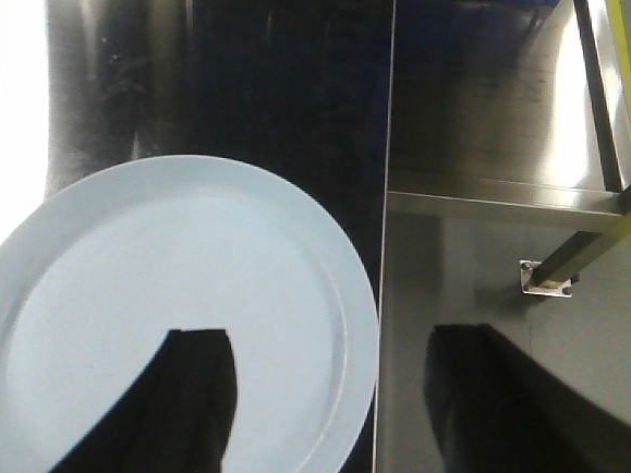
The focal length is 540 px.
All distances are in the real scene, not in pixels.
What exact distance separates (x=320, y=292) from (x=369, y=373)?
0.153ft

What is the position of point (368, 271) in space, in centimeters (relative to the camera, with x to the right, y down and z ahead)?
(2.8, 1.9, 28.0)

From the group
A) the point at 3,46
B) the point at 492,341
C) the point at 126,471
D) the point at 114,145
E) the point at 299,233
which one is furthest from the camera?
the point at 3,46

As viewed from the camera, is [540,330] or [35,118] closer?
[35,118]

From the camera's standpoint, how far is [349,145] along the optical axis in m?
0.319

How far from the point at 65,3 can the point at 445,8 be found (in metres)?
0.802

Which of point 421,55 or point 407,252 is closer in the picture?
point 421,55

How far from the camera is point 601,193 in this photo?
793mm

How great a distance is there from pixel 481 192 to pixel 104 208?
24.15 inches

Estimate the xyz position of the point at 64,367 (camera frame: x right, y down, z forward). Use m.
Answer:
(-0.116, 0.061, 0.258)

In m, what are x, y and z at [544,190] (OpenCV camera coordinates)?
(0.332, -0.067, 0.791)

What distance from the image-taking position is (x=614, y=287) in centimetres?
117.6

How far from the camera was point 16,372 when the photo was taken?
0.253 metres

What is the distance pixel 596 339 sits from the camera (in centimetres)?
112.0

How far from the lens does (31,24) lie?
1.162 ft

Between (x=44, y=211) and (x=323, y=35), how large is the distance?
204 millimetres

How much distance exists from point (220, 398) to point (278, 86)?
0.882ft

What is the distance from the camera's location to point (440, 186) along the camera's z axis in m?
0.785

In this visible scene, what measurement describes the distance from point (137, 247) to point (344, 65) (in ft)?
0.564

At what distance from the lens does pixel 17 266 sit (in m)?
0.258

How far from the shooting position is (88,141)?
1.037 ft

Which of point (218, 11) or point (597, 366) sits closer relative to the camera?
point (218, 11)

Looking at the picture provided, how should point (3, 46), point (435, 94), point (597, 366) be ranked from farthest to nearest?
point (597, 366) → point (435, 94) → point (3, 46)
